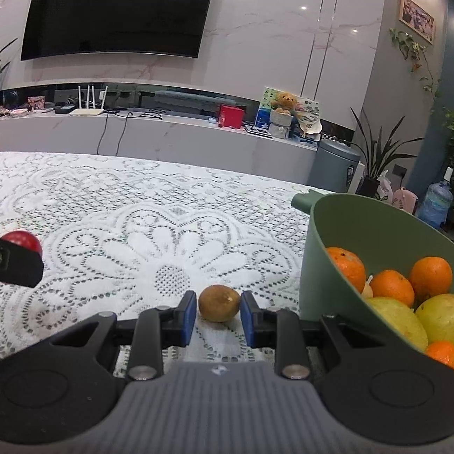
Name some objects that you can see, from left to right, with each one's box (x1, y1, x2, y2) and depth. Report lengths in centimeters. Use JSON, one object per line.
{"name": "red ball", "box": [1, 230, 42, 257], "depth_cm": 10.9}
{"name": "white wifi router", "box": [68, 85, 108, 116], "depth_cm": 129.2}
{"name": "red box", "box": [218, 105, 245, 129], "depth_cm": 143.8}
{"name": "brown teddy bear", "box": [271, 92, 298, 114], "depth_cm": 146.9}
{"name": "gray trash can", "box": [307, 139, 361, 192], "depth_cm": 127.2}
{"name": "green potted plant", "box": [350, 108, 424, 197], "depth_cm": 156.8}
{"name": "yellow green pear", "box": [366, 297, 429, 352], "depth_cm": 11.6}
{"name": "blue water jug", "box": [416, 167, 453, 229], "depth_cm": 167.0}

